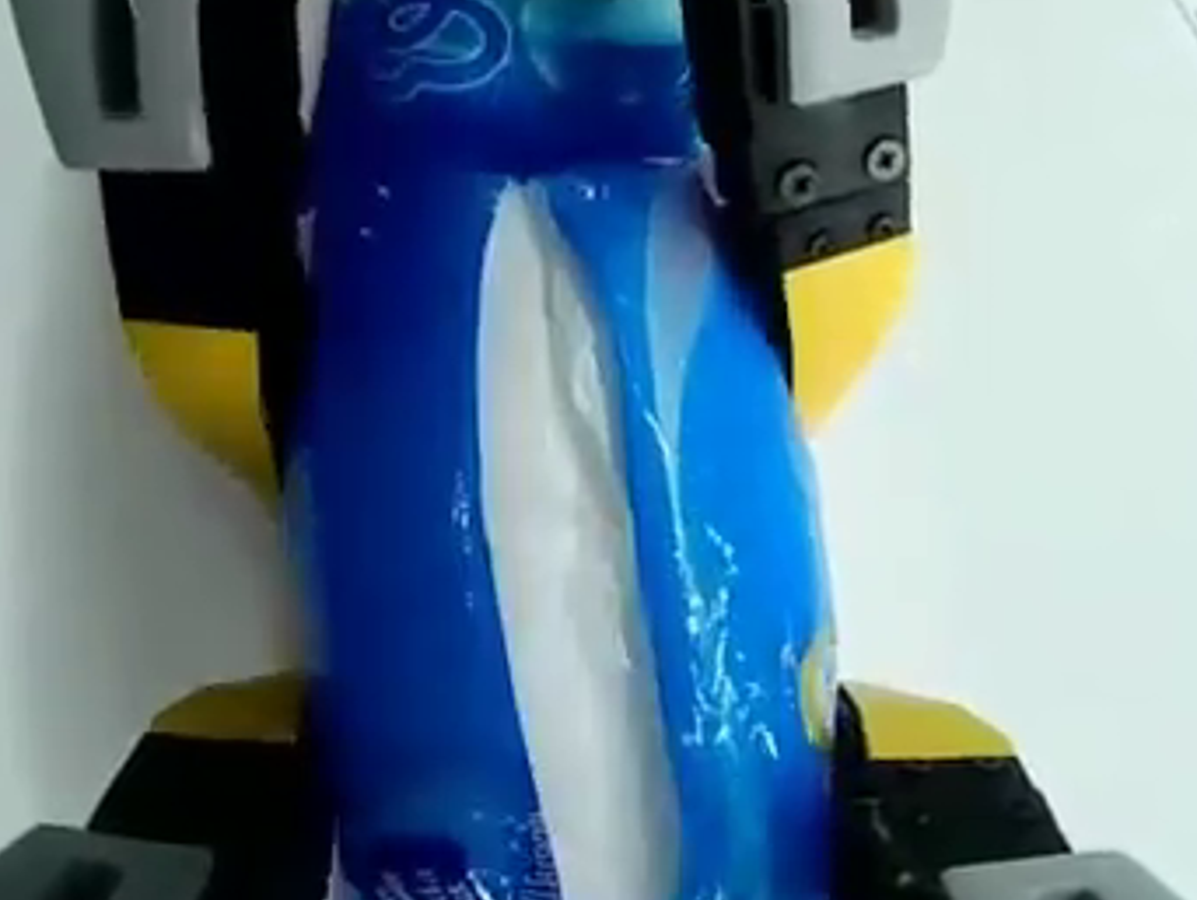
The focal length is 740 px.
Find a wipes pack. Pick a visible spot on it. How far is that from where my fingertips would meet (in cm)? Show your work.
Where the fingertips would meet: pixel (641, 648), depth ≈ 12.8 cm
Wipes pack: pixel (547, 485), depth ≈ 8.9 cm
Ahead = object depth - fingertip depth = 8.9 - 12.8 = -3.9 cm
Right of the fingertips ≈ -1.5 cm
Down from the fingertips ≈ -3.9 cm
Straight-line distance = √(ahead² + right² + down²) = √((-3.9)² + (-1.5)² + (-3.9)²) = 5.7 cm
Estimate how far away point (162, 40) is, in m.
0.07
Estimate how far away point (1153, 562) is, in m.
0.15
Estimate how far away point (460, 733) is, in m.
0.08
